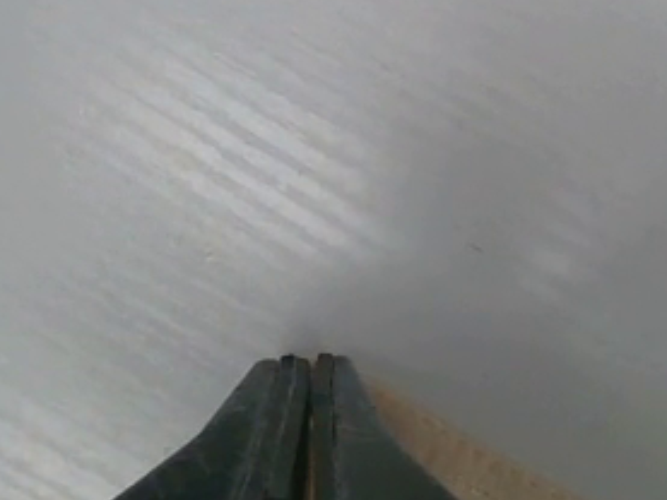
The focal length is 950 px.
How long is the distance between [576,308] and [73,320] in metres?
0.08

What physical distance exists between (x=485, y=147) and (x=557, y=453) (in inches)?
1.98

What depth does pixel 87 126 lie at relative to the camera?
0.16 m

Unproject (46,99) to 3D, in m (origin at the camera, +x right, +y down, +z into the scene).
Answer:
(-0.048, -0.025, 0.158)

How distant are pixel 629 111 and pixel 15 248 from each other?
103 millimetres

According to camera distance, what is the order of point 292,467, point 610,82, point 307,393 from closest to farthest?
point 292,467 < point 307,393 < point 610,82

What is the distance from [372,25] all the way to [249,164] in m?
0.03

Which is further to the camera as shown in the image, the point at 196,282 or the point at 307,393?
the point at 196,282

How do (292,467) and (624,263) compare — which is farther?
(624,263)

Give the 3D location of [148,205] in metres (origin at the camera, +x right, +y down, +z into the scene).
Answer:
(-0.031, -0.007, 0.157)

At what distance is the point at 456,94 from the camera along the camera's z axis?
0.15 meters

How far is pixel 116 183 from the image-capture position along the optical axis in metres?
0.16

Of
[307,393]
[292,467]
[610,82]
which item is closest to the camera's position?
[292,467]

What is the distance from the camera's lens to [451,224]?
0.495ft

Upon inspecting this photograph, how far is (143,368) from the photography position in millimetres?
158

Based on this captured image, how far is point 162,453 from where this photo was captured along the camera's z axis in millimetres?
158

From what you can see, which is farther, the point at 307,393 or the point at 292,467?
the point at 307,393

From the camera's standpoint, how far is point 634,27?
5.76 inches

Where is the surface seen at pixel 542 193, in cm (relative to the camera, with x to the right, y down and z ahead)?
(3.3, -0.9, 14.9)

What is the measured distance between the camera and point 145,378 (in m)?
0.16

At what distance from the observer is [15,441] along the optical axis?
0.16 metres
